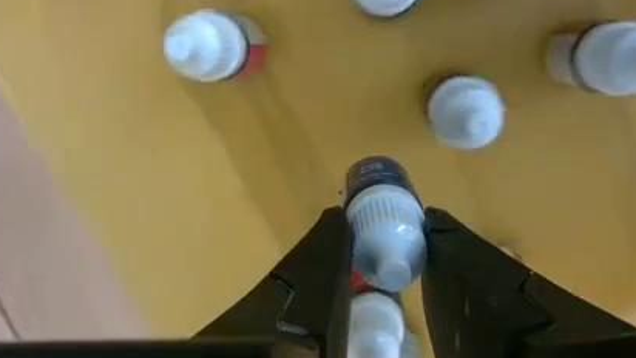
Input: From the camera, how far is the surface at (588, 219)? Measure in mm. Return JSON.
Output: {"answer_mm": 161}
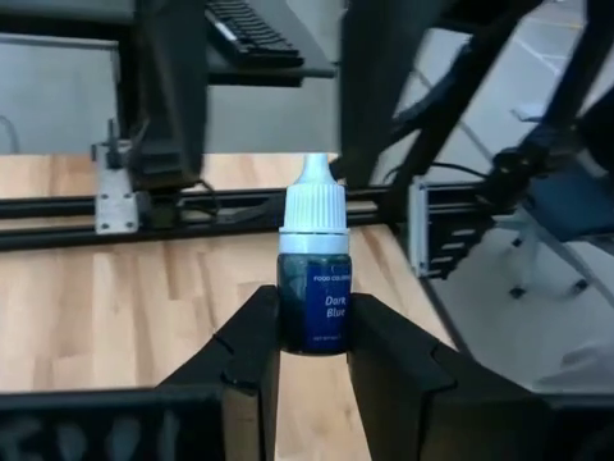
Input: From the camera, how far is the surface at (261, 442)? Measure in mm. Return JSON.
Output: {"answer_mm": 71}
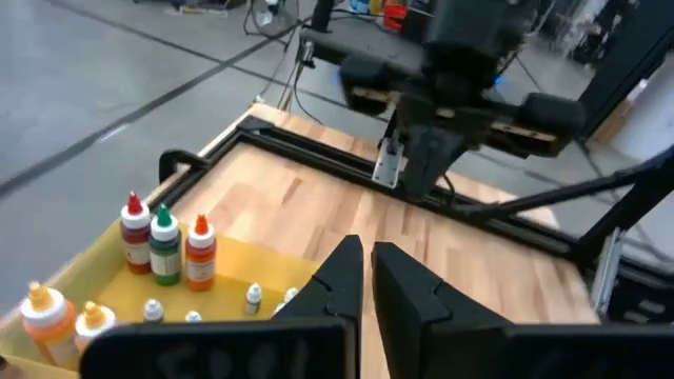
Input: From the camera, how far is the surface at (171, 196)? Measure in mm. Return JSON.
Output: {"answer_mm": 520}
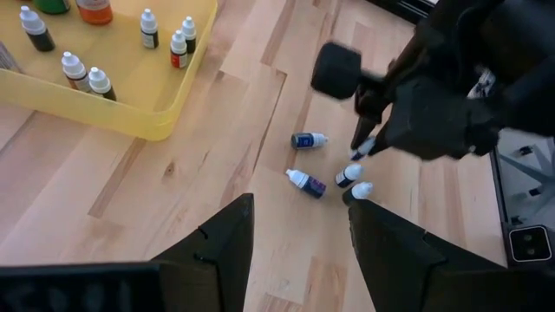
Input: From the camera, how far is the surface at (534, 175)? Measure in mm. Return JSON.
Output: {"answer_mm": 1680}
